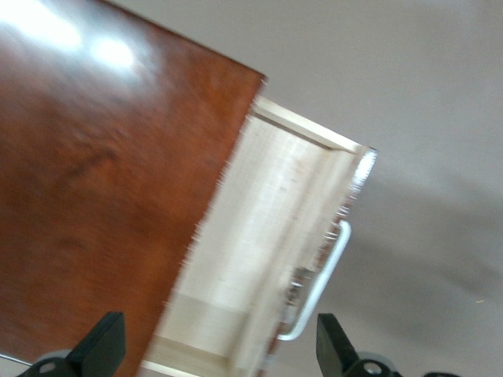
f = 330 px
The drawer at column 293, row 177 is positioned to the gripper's right.
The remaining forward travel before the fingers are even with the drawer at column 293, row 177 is 24 centimeters.
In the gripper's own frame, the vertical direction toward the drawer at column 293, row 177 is up.
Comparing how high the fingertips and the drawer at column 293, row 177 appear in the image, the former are lower.
